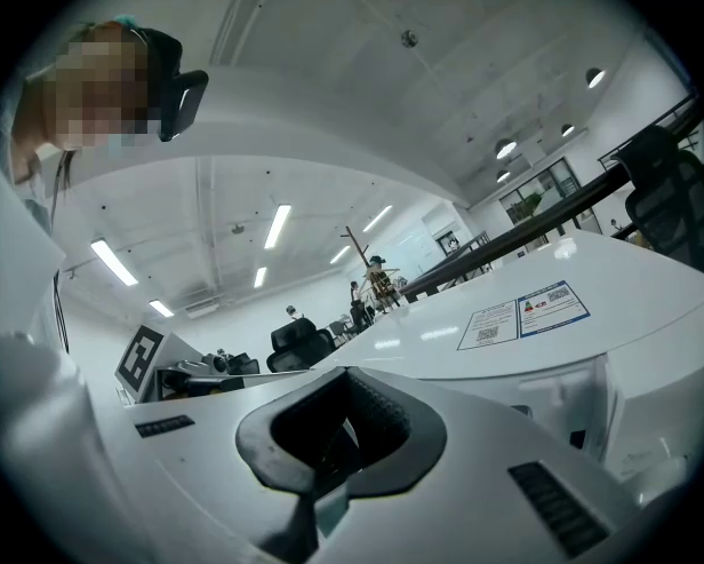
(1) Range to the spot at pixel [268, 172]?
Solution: Roughly 88.3 inches from the viewpoint.
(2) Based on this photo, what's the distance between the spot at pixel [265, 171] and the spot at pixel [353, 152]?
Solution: approx 68.1 inches
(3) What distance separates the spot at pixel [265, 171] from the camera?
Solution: I'd estimate 86.8 inches.
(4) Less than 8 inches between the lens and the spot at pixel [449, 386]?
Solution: Yep.
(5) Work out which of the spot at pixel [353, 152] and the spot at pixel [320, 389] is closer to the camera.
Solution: The spot at pixel [320, 389] is closest.
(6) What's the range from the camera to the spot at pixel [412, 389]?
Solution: Somewhere near 2.9 inches.
